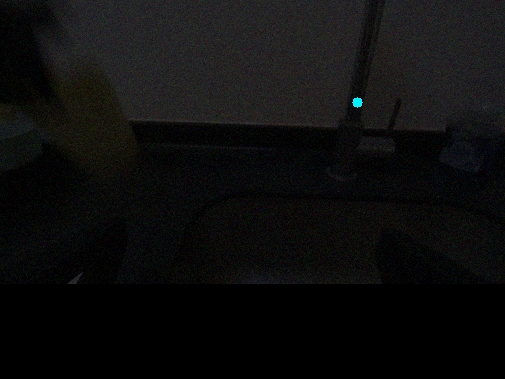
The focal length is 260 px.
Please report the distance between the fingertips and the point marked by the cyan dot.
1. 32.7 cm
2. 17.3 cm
1
